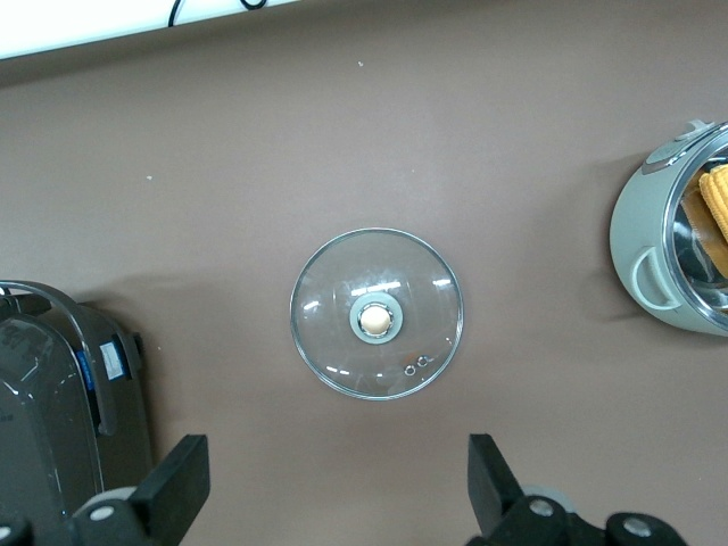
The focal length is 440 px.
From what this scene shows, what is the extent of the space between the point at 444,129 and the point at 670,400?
1.593 feet

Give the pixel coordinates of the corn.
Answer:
(717, 198)

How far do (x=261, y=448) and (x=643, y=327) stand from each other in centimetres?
56.1

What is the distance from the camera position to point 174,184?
2.061 ft

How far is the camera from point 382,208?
0.614 m

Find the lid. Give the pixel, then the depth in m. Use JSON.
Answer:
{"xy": [375, 315], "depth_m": 0.555}

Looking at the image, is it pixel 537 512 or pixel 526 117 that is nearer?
pixel 537 512

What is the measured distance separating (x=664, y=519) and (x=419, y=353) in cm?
40.7

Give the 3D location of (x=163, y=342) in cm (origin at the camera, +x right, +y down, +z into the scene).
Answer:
(-29.6, 9.4, 63.6)

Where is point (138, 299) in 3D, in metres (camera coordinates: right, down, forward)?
(-0.333, 0.031, 0.636)

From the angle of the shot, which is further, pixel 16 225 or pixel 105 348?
pixel 16 225

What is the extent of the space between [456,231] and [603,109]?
257 millimetres

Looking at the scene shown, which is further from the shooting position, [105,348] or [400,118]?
[400,118]

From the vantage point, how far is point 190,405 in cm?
63.6

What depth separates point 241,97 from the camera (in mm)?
619

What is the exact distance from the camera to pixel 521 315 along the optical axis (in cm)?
60.8

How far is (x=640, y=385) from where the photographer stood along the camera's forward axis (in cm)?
60.1

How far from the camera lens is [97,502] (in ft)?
0.361

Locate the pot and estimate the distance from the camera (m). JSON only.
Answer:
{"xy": [644, 245], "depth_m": 0.500}

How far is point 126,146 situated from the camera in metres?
0.630
